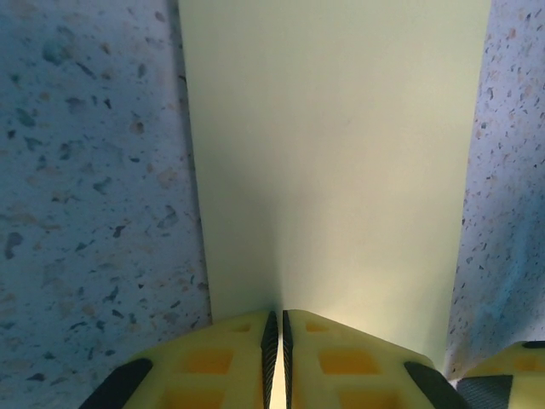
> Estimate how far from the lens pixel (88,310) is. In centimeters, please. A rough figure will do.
7
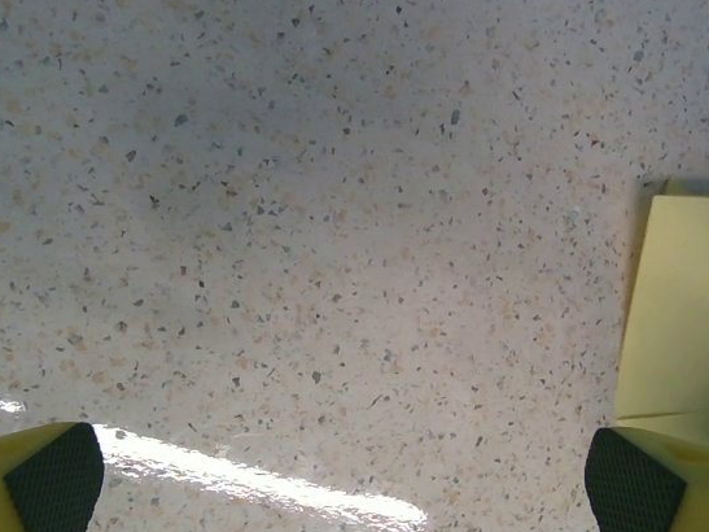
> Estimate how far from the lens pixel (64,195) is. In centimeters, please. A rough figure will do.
15
